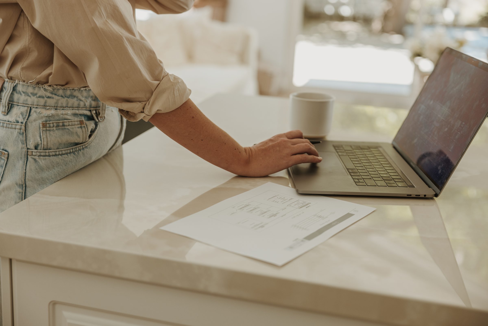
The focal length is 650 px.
<question>Do you think the printed paper document located at (x=269, y=223) or the white ceramic mug located at (x=311, y=113) is closer to the camera?</question>
<answer>The printed paper document.</answer>
<question>How much distance separates the camera from the laptop keyboard located at (x=371, y=167)?</question>
<answer>1.29m.</answer>
<question>how far between the printed paper document located at (x=269, y=223) and the white ceramic mug located at (x=311, y=113)</question>
<answer>0.48m.</answer>
